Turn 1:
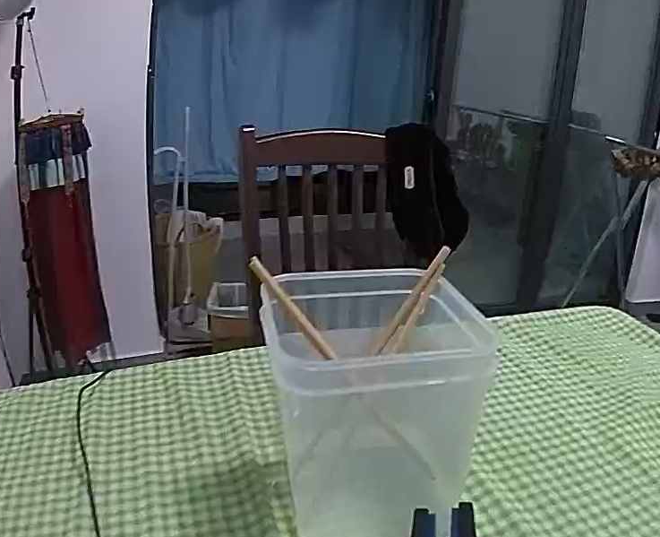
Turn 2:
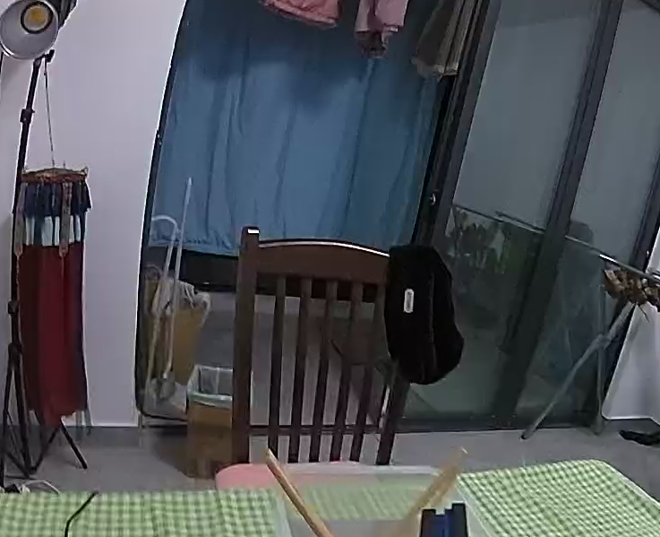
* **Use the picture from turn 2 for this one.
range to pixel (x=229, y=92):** 2.91 meters
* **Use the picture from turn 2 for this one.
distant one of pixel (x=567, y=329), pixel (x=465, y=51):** Pixel (x=567, y=329)
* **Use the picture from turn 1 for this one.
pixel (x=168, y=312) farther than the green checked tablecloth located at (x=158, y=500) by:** 1.77 meters
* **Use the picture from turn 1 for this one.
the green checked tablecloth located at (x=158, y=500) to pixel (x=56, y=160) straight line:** 1.29 meters
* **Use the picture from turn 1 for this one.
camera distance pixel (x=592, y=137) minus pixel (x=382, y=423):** 2.09 meters
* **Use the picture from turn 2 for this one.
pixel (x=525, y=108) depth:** 2.18 meters
